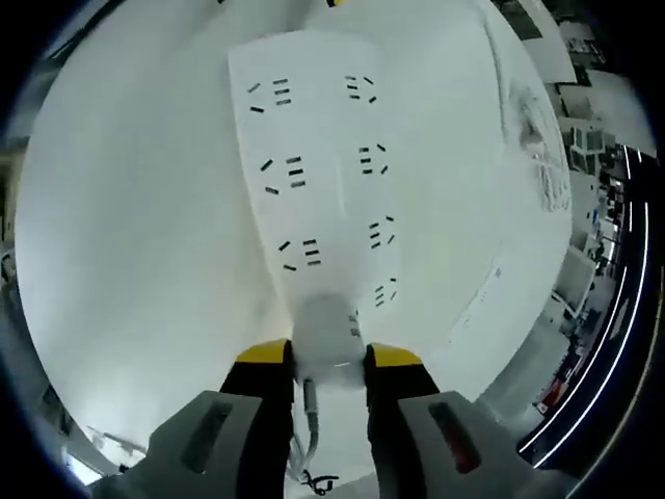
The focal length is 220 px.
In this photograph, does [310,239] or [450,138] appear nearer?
[310,239]

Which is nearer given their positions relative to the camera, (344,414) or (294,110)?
(294,110)

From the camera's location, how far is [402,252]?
0.176m

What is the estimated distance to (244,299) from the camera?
0.484 ft

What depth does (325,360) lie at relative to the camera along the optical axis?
0.293 ft

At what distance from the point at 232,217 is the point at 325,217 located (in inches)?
2.38

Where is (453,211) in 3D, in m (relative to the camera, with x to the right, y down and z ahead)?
(0.115, -0.036, 0.182)

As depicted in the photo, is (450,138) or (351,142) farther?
(450,138)

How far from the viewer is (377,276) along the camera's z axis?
14.0 centimetres

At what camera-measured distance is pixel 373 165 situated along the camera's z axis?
11.7 centimetres

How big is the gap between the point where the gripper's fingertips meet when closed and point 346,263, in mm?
47

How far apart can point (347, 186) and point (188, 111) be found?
0.369 feet

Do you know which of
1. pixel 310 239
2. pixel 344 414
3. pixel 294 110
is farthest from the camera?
pixel 344 414

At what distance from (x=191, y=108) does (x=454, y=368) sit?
1.557 ft

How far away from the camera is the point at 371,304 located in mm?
145

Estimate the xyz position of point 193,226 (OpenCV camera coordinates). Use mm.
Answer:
(-88, -15, 121)

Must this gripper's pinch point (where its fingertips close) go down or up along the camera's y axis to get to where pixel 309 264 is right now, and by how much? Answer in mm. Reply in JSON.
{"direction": "up", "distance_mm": 47}

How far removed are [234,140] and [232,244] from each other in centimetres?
6.6

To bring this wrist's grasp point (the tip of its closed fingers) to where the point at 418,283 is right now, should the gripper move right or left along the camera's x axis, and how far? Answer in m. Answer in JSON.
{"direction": "right", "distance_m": 0.071}

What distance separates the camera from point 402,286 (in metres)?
0.189

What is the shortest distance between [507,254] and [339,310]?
282mm

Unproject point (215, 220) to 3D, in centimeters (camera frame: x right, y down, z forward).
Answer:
(-7.3, -1.8, 12.5)

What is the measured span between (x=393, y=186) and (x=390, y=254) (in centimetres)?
5.2

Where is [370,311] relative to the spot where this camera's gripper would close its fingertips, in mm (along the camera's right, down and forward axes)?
(16, -13, 19)

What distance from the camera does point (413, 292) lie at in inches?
7.70

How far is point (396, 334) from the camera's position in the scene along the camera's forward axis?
209mm

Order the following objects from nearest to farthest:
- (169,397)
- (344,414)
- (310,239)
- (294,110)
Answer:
(294,110)
(310,239)
(169,397)
(344,414)
